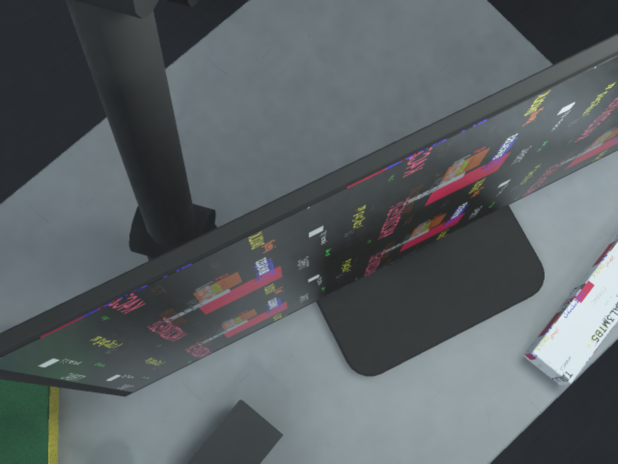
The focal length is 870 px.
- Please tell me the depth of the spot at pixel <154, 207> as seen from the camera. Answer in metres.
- 0.678 m.
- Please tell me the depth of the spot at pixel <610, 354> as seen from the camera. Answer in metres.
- 1.518 m.
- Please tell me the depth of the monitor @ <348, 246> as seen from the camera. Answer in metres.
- 0.577 m.
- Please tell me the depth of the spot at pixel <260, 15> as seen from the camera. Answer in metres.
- 0.942 m.
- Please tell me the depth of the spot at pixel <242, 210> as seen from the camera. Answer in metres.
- 0.896 m.
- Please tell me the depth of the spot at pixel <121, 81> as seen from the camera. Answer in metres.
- 0.502 m.
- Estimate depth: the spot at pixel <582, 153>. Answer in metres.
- 0.700 m.
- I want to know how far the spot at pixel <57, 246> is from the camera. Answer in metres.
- 0.887 m.
